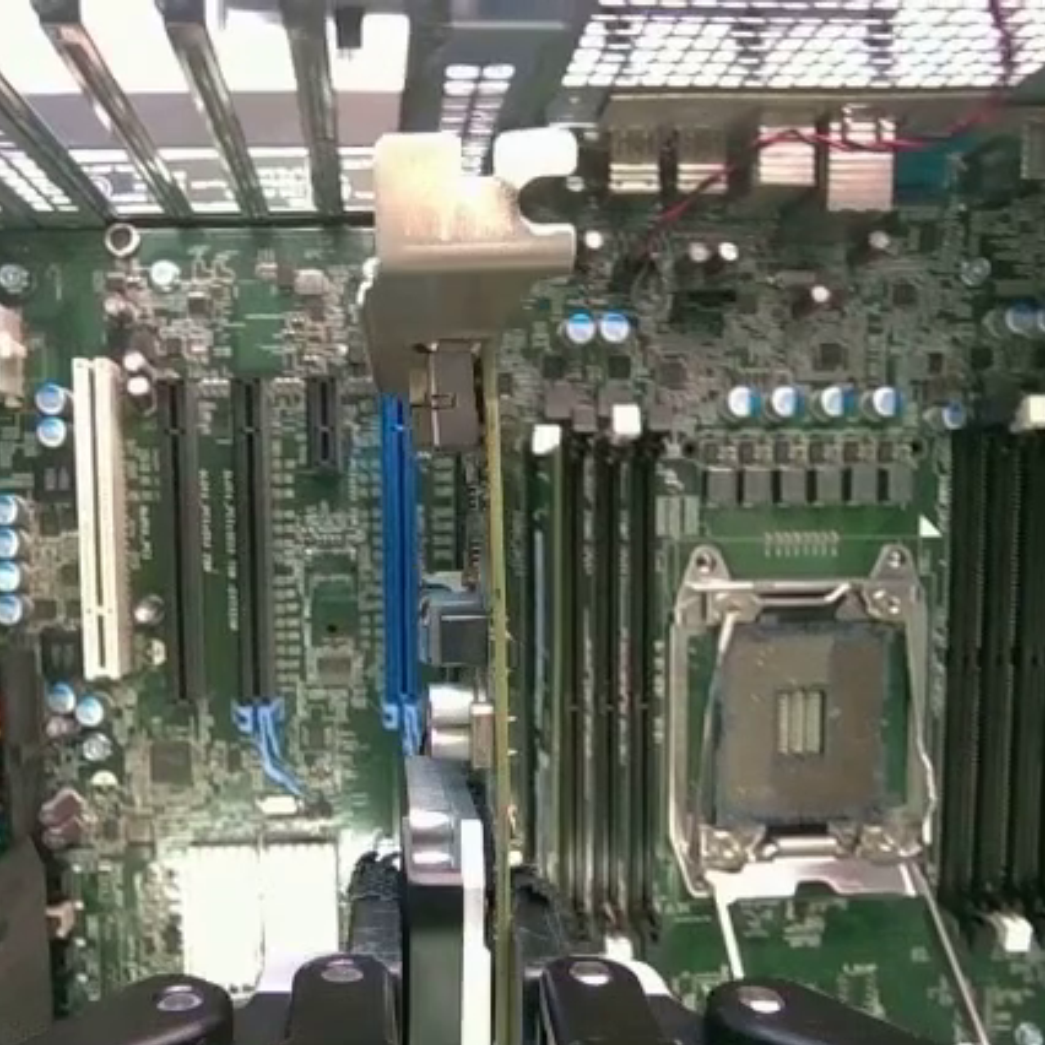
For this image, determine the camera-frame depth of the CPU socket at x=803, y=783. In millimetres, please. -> Around 281 millimetres
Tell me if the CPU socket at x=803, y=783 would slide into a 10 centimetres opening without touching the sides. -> Yes
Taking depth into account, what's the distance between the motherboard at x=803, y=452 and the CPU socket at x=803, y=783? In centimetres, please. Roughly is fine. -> Around 10 centimetres
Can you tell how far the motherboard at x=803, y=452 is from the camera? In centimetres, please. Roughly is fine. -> Around 27 centimetres
